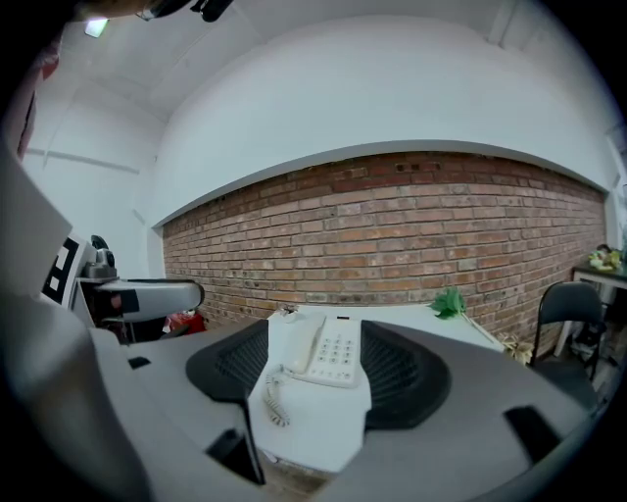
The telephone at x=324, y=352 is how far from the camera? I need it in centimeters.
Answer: Approximately 30.9 centimeters.
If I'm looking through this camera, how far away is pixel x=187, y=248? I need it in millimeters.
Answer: Looks like 1056 millimeters.
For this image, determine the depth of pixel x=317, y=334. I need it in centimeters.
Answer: It's 35.5 centimeters away.
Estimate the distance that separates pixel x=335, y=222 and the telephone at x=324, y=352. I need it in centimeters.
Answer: I'd say 51.4 centimeters.
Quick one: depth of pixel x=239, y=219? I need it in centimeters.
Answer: That's 84.1 centimeters.
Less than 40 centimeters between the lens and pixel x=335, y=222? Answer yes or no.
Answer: no
